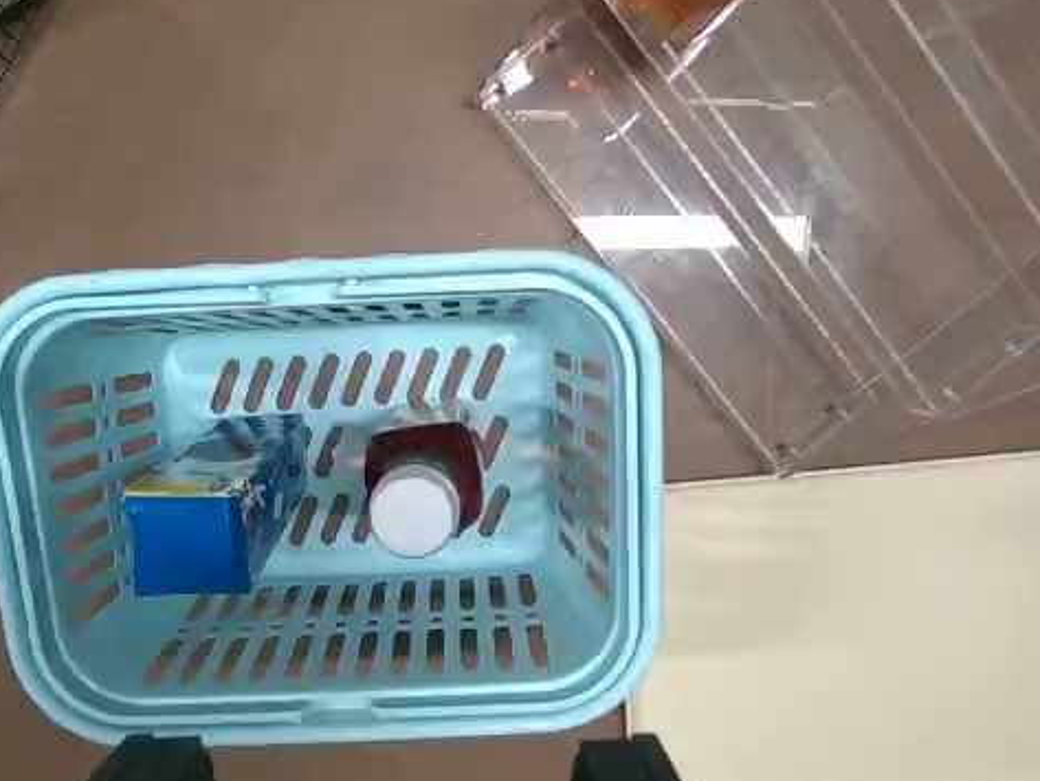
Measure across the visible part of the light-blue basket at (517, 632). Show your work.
Actual size ≈ 23.1 cm
Edges: (307, 260), (328, 739)
Size in the image = √((328 - 307)² + (739 - 260)²) = 479 px
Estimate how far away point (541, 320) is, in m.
0.536
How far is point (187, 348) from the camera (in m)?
0.556
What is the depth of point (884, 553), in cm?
58.4
